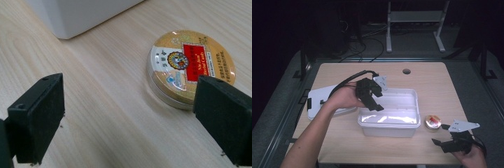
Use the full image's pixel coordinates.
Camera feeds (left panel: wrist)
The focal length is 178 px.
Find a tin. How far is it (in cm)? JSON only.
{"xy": [189, 67], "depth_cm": 14.4}
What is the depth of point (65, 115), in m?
0.146
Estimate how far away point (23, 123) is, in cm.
6.3
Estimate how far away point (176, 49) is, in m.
0.153
